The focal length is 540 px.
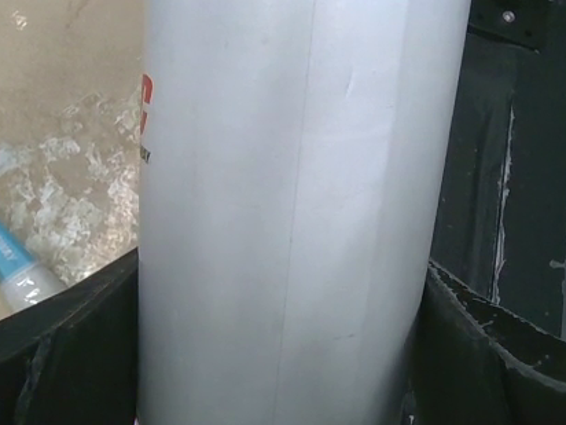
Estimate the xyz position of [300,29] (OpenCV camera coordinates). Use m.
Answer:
(0.003, -0.027, 0.078)

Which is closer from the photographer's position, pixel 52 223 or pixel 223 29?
pixel 223 29

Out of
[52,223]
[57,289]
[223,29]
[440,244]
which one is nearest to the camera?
[223,29]

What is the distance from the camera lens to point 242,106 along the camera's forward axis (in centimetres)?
8.3

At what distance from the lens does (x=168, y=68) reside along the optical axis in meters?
0.089

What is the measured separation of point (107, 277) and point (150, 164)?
35 millimetres

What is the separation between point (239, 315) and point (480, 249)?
0.286 meters

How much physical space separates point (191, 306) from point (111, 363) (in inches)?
1.07

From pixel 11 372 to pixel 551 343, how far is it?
0.260 feet

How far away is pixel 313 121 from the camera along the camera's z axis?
0.083m

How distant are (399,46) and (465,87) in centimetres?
31.8

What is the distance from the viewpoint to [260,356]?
9.3cm

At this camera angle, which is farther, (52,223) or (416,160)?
(52,223)

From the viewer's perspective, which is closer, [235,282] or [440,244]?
[235,282]

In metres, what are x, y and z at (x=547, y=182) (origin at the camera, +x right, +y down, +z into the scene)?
(0.184, -0.021, 0.362)

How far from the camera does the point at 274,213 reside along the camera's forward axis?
87 mm

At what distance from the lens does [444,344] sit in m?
0.100

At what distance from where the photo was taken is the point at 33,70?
12.77 inches

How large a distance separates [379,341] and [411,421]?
0.243 metres

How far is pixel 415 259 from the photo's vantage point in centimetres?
10.2

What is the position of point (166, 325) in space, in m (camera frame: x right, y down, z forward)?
(-0.021, 0.020, 0.100)

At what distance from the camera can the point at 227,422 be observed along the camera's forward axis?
9.7 cm

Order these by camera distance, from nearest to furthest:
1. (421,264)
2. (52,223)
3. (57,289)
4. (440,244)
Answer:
(421,264) < (57,289) < (52,223) < (440,244)
